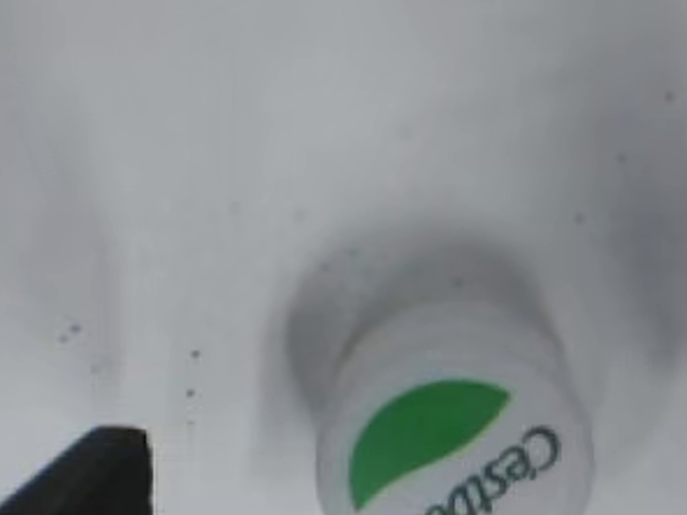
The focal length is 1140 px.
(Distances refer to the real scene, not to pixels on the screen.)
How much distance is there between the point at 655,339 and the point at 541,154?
1.01 inches

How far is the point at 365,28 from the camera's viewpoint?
118mm

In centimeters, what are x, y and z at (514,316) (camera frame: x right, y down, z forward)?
(1.9, 0.7, 12.5)

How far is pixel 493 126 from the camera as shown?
0.394 feet

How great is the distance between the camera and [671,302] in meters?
0.125

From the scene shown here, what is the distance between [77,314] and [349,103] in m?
0.039

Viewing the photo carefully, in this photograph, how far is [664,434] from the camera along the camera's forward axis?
0.428 ft

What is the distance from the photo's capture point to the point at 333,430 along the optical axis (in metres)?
0.121

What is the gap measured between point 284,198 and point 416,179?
1.4 centimetres

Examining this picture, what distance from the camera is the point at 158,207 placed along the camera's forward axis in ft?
0.413

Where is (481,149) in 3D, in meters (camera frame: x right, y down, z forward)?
(0.015, -0.012, 0.121)

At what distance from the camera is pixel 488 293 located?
126mm

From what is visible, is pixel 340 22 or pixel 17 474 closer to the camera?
pixel 340 22

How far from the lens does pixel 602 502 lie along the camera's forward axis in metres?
0.134

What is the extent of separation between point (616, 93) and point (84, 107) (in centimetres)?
5.6

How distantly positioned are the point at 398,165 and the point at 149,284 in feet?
0.101

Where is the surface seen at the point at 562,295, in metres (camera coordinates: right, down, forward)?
(0.025, 0.004, 0.126)

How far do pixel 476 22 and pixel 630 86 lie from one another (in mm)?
18

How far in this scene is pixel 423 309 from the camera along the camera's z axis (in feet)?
0.415
